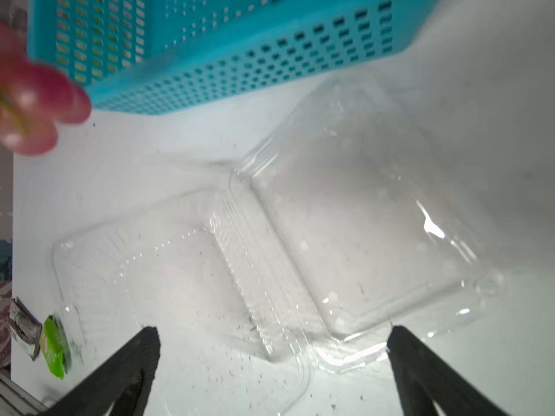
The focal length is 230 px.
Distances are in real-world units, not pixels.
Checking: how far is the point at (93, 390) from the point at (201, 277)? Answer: 8 inches.
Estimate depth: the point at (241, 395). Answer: 9 inches.
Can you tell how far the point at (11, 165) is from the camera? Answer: 21 inches.
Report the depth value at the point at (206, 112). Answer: 10 inches.
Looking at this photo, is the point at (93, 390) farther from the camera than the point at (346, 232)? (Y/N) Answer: N.
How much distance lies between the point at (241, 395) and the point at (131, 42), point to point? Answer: 15 inches.
